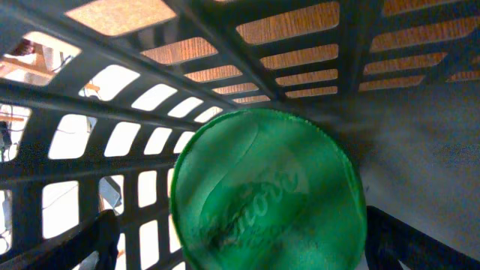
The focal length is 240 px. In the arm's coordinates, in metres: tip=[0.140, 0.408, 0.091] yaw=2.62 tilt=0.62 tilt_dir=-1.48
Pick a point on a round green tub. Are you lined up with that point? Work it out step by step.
Round green tub: pixel (266, 187)
Where the gripper would land, going straight down: (238, 221)
Offset right in the picture: about 0.016 m
Offset up in the picture: about 0.017 m
Picture right, in the arm's axes = (cos(yaw), sin(yaw)) = (cos(2.62), sin(2.62)) = (-0.867, 0.498)
Picture up, in the arm's axes = (-sin(yaw), cos(yaw)) = (-0.498, -0.867)
Move = offset right * picture right + offset up * picture up = 0.016 * (-0.867, 0.498) + 0.017 * (-0.498, -0.867) = (-0.022, -0.007) m
New position = tip + move = (0.140, 0.408) + (-0.022, -0.007) = (0.118, 0.401) m
Length of the move = sqrt((-0.022)^2 + (-0.007)^2) = 0.023 m
Lined up (within 0.02 m)? 0.023 >= 0.02, so no
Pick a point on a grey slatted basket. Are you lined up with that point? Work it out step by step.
Grey slatted basket: pixel (420, 150)
Where the gripper would land, going straight down: (238, 221)
Offset right in the picture: about 0.079 m
Offset up in the picture: about 0.028 m
Picture right, in the arm's axes = (cos(yaw), sin(yaw)) = (cos(2.62), sin(2.62)) = (-0.867, 0.498)
Picture up, in the arm's axes = (-sin(yaw), cos(yaw)) = (-0.498, -0.867)
Move = offset right * picture right + offset up * picture up = 0.079 * (-0.867, 0.498) + 0.028 * (-0.498, -0.867) = (-0.082, 0.015) m
New position = tip + move = (0.140, 0.408) + (-0.082, 0.015) = (0.058, 0.423) m
Length of the move = sqrt((-0.082)^2 + 0.015^2) = 0.083 m
Lined up (within 0.02 m)? 0.083 >= 0.02, so no
